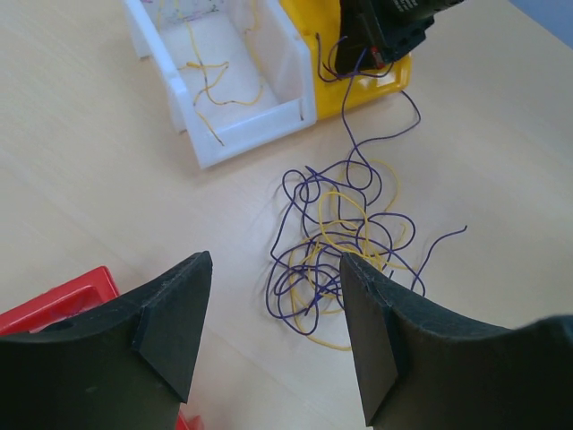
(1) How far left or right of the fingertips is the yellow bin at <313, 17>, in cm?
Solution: 3.0 centimeters to the right to line up with the yellow bin at <313, 17>.
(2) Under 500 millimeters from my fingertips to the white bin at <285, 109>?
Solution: yes
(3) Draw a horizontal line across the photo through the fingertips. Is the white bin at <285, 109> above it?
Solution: Yes.
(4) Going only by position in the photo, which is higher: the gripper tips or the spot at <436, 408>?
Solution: In the photo, the gripper tips appear higher than the spot at <436, 408>.
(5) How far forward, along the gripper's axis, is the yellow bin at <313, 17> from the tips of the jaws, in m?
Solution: About 0.268 meters, forward only.
